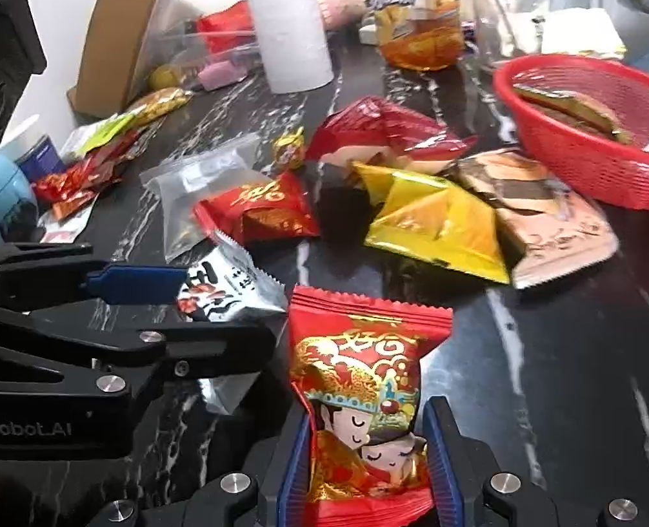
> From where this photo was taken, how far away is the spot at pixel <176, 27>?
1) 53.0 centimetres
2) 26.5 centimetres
1
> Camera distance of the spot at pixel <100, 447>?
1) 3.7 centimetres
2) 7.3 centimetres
2
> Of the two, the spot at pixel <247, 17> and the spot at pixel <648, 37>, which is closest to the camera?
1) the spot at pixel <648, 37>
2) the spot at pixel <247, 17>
2
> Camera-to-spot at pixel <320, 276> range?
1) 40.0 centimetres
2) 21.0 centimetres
2
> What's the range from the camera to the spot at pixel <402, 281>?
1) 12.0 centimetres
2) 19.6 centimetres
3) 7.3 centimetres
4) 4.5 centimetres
2
